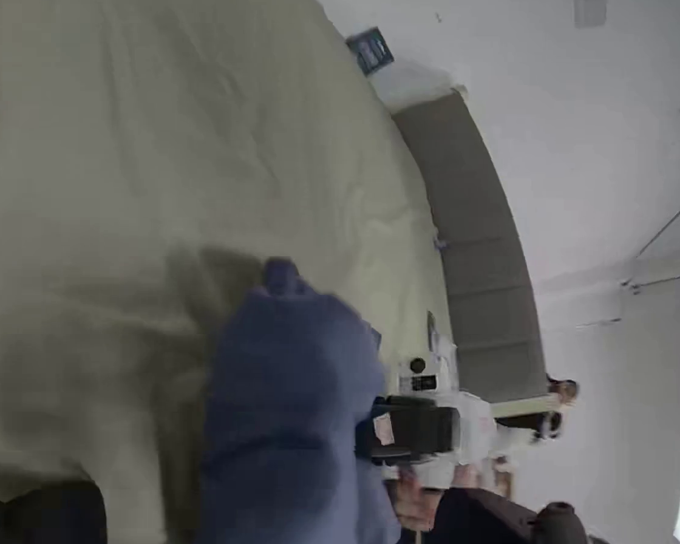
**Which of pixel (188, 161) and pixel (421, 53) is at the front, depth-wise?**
pixel (188, 161)

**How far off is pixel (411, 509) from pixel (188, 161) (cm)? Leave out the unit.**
35.4

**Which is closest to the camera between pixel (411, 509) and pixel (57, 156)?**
pixel (57, 156)

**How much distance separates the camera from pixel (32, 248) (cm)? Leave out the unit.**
7.2

